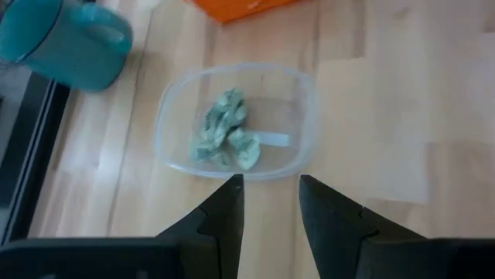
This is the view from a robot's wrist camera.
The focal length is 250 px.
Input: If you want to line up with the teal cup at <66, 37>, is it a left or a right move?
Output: left
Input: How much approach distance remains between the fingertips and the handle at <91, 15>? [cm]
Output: about 20.4 cm
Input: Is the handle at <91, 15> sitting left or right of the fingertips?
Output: left
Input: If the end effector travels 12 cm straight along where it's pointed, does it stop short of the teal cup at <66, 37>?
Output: yep
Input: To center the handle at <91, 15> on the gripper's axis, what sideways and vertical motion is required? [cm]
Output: 18.4 cm to the left, 9.3 cm up
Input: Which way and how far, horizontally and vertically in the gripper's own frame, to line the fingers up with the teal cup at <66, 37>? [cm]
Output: 21.1 cm to the left, 7.0 cm up
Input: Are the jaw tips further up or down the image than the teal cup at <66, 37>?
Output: down
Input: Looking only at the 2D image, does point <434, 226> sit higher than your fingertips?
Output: nope
